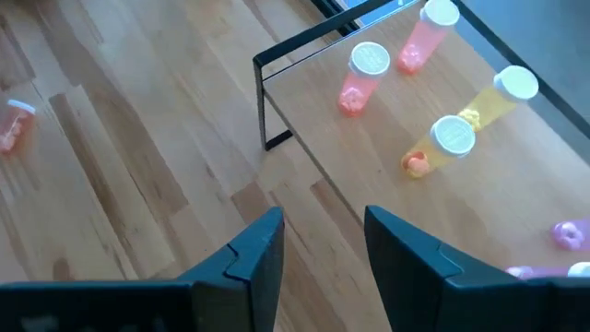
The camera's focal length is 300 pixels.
**Question:** Looking at a transparency of this image from its reverse side, is the white cap at column 452, row 130 to the right or left? Format: JSON
**Answer:** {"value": "left"}

**Question:** Would the white cap at column 452, row 130 get closer to the centre if the camera's view shifted left? Format: JSON
**Answer:** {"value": "no"}

